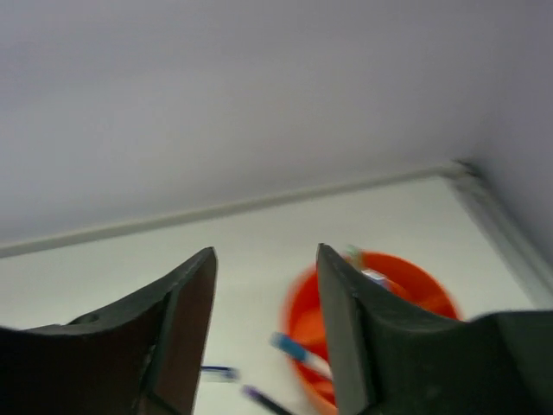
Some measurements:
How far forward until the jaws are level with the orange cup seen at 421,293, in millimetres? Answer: That'd be 56 millimetres.
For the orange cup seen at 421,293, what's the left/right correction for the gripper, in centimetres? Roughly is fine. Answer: Maybe 13 centimetres to the right.
